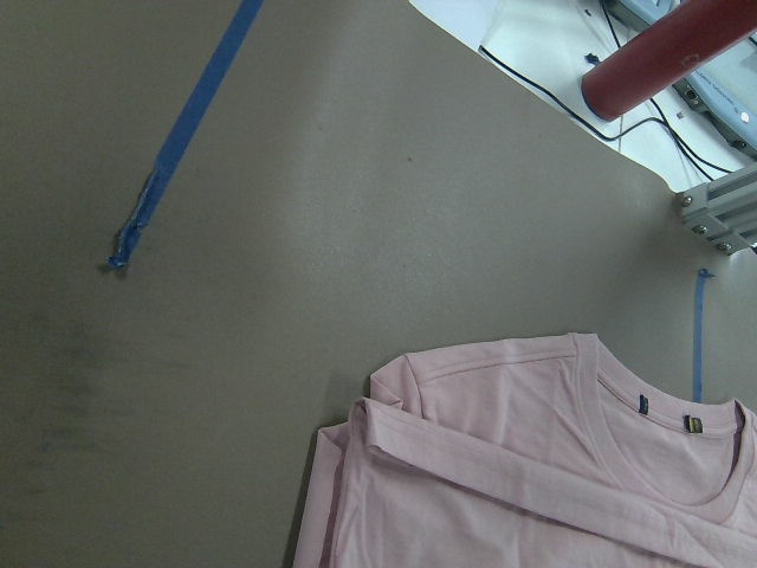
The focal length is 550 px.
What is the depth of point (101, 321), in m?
0.233
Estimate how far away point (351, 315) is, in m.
0.292
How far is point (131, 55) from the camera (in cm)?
27.3
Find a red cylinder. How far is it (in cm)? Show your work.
Position in the image: (700, 28)
Edges: (654, 25), (686, 74)
Apparent span = sqrt((686 - 654)^2 + (74 - 25)^2) = 59 px
True span ≈ 6.0 cm
Depth = focal length * true span / apparent span = 550 * 6.0 / 59 = 55.9 cm
